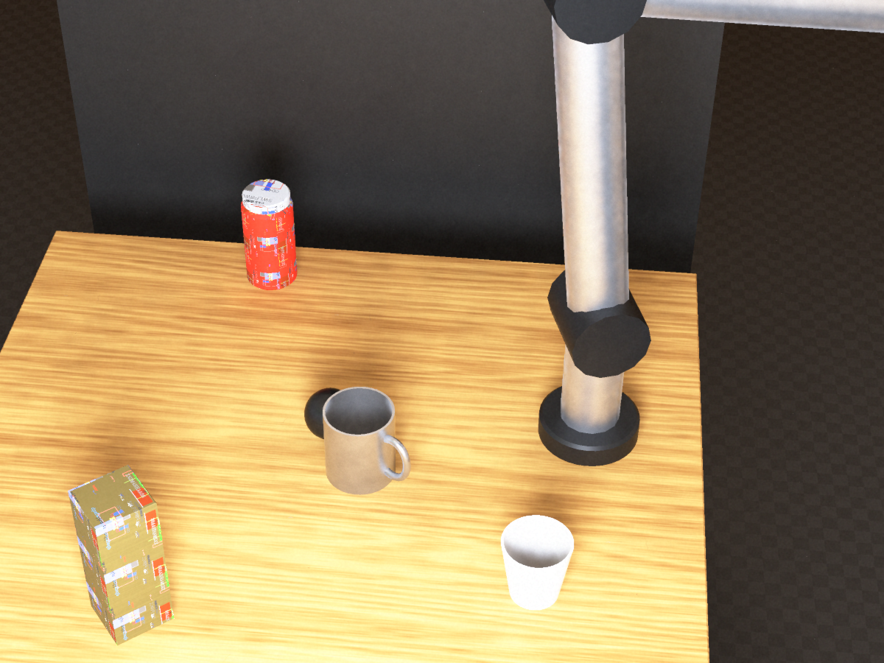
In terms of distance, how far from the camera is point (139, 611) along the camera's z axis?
1835 millimetres

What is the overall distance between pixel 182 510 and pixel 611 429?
21.43 inches

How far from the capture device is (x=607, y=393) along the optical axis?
2022mm

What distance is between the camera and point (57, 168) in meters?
3.665

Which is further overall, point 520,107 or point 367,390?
point 520,107

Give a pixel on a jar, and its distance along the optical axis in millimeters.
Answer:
[269,234], 2258 millimeters

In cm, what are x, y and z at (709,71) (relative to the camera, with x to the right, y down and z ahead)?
(38.7, -37.6, 236.5)

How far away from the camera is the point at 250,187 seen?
2.264 meters

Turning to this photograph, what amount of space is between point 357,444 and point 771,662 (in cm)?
100.0

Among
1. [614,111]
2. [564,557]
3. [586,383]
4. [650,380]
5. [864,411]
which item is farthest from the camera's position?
[864,411]

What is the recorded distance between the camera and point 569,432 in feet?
6.773

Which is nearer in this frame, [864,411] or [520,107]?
[520,107]

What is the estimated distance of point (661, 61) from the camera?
2.362 meters

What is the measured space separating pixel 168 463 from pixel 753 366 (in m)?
1.468

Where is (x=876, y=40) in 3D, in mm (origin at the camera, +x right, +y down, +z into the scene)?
(1094, -734, 4122)

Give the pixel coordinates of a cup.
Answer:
(535, 551)

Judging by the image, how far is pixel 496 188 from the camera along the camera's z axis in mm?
2536

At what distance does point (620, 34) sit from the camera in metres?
1.667

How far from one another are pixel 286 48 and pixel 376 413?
649 millimetres
